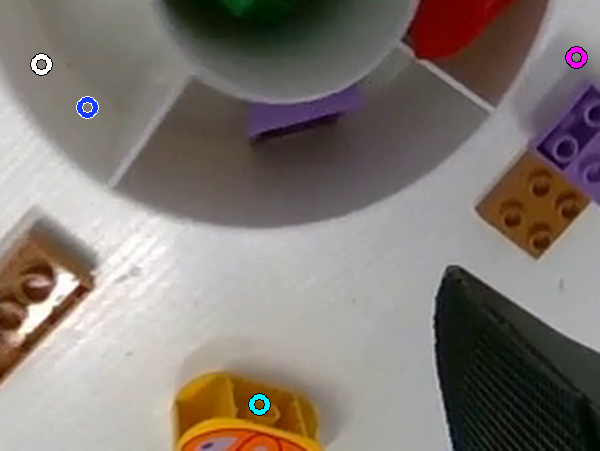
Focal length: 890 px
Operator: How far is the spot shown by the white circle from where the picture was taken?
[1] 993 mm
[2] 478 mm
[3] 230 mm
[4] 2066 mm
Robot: [3]
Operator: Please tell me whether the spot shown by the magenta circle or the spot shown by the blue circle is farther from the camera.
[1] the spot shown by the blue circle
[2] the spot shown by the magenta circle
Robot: [2]
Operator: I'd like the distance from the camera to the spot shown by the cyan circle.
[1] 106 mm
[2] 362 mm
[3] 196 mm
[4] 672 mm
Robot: [2]
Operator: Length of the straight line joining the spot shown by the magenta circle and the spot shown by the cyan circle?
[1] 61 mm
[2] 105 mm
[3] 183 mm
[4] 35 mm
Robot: [3]
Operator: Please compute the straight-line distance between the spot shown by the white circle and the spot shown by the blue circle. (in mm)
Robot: 19 mm
